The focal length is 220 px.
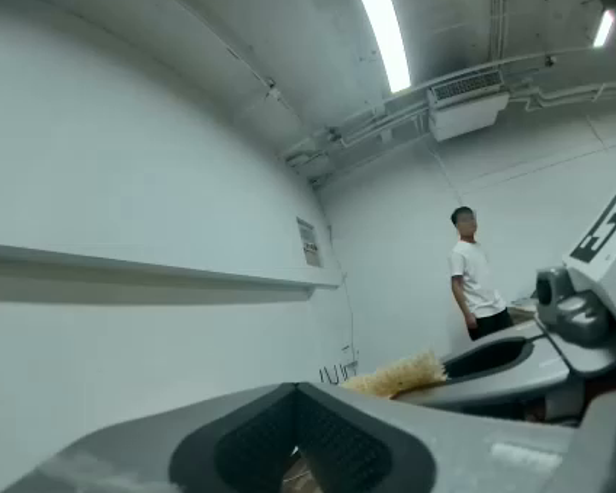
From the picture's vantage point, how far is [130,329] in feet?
2.434

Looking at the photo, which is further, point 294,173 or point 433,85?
point 294,173

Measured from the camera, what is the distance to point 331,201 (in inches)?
122.29

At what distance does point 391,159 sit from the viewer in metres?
2.801

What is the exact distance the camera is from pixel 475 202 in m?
2.209

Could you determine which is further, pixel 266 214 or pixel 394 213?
pixel 394 213

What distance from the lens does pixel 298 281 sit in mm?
1900

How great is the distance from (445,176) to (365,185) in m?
1.012

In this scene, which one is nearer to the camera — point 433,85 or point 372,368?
point 433,85

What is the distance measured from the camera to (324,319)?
231.5cm

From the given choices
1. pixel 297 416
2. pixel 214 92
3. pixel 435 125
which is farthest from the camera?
pixel 435 125

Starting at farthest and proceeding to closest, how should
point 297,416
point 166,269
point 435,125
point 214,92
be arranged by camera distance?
point 435,125
point 214,92
point 166,269
point 297,416

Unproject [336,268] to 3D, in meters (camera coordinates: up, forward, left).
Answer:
(-0.278, 2.799, -0.366)

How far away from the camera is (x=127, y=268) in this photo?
79.2 centimetres

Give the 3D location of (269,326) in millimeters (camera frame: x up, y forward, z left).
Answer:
(-611, 1582, 290)

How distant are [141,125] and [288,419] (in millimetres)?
1467

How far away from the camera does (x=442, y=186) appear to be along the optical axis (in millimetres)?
2431

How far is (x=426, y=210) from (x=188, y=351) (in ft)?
8.902

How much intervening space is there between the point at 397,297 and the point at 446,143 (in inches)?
80.77

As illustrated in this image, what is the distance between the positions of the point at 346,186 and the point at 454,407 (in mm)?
3137

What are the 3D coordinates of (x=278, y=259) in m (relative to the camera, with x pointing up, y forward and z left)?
(-0.104, 1.731, 0.237)

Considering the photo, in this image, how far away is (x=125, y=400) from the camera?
593mm

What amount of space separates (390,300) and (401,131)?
87.42 inches
